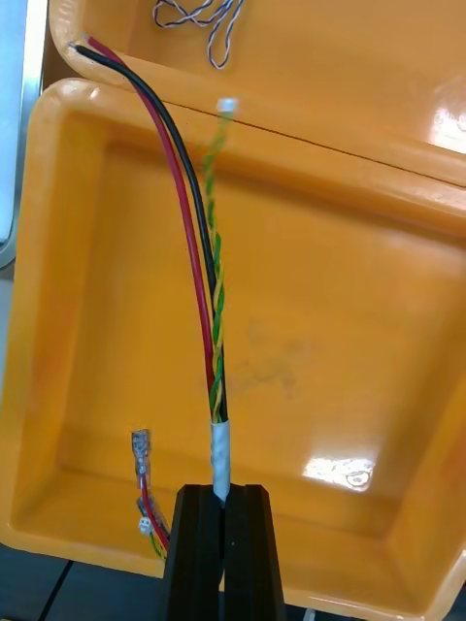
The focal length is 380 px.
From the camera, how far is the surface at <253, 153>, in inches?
7.7 inches or so.
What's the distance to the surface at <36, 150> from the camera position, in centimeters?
Roughly 19.4 centimeters from the viewpoint.
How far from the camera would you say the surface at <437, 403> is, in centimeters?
The surface at <437, 403> sits about 30.7 centimeters away.
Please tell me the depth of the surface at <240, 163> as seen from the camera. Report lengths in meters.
0.216 meters, roughly.
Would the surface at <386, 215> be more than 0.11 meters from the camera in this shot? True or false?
true
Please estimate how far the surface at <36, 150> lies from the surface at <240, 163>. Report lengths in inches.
I'd say 4.2 inches.
